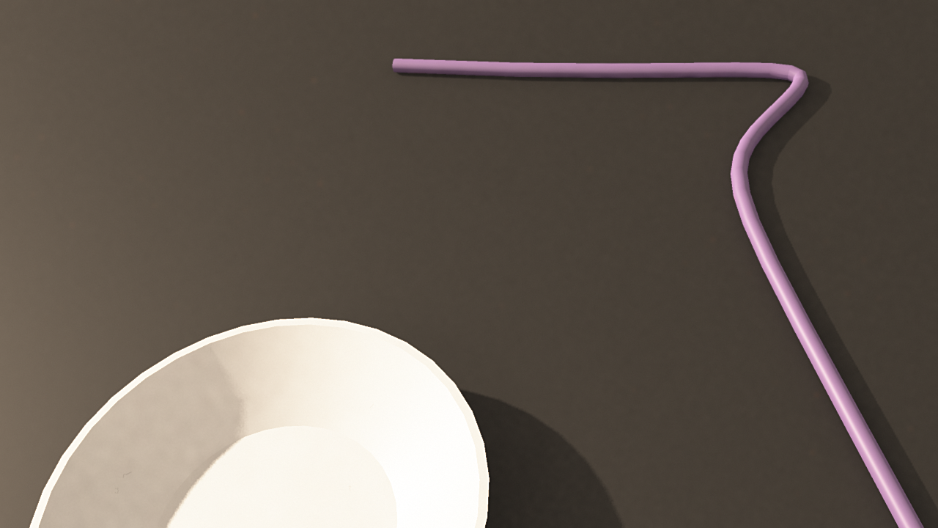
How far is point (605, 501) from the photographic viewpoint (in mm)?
337

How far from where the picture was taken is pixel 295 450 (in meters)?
0.363

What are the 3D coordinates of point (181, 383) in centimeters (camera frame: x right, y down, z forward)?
(-10.3, 4.3, 37.2)

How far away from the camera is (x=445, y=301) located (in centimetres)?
40.4

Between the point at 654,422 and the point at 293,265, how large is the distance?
0.164m

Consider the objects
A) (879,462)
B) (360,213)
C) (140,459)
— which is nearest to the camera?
(879,462)

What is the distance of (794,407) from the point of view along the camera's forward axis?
1.148ft

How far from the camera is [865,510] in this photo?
0.322 metres

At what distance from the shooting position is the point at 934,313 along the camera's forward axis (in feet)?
1.203

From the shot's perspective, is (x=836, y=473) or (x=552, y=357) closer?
(x=836, y=473)

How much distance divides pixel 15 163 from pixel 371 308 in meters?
0.215

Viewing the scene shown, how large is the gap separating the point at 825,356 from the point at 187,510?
0.223m

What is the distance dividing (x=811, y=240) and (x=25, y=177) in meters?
0.357

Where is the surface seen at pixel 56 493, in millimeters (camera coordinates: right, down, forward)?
(-136, 76, 343)

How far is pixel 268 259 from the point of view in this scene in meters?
0.434

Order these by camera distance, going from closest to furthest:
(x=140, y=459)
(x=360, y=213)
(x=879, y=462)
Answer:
(x=879, y=462) → (x=140, y=459) → (x=360, y=213)

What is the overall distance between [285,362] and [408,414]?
5.2 cm

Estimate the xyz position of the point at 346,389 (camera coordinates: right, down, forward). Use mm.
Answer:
(-43, 44, 368)

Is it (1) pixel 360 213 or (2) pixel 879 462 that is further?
(1) pixel 360 213

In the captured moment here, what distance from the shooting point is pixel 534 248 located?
41.6cm

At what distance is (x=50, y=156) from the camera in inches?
19.82

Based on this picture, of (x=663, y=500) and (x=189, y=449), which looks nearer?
(x=663, y=500)

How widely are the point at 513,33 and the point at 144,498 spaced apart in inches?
11.16
